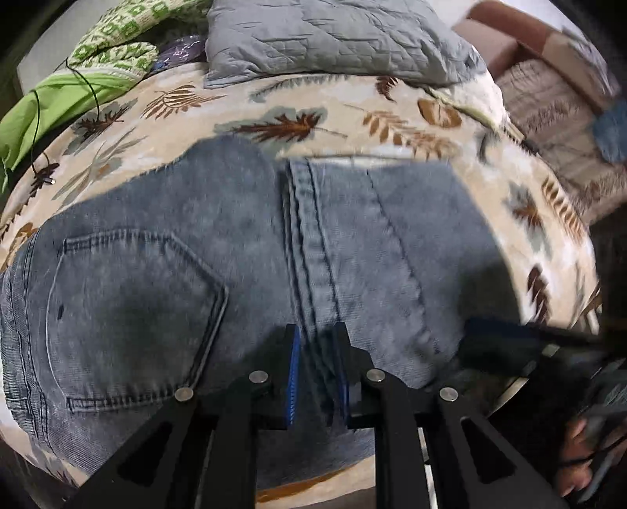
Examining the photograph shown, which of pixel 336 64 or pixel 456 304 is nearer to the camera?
pixel 456 304

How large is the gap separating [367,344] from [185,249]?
0.391ft

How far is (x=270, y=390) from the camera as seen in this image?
7.4 centimetres

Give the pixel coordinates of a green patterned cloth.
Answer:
[114,43]

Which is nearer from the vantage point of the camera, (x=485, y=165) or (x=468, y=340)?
(x=468, y=340)

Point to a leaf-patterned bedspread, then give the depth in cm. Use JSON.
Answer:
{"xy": [353, 118], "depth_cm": 28.2}

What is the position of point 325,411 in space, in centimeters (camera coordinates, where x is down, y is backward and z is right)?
(7.4, -11.0, 0.7)

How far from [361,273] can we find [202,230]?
0.329 ft

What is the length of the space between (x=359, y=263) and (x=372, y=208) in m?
0.047

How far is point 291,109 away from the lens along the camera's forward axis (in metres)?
0.279

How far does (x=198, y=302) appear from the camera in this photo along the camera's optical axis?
0.395 feet

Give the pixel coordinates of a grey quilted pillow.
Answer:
(333, 39)

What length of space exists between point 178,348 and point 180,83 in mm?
499

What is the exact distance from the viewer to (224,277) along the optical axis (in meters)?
0.129

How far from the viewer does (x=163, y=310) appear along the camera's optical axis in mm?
114

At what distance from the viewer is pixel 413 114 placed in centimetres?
32.1

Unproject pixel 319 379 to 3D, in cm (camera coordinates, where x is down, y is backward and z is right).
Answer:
(5.8, -11.8, 0.4)

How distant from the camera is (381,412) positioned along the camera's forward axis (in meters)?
0.064

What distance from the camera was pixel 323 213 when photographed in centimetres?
15.6
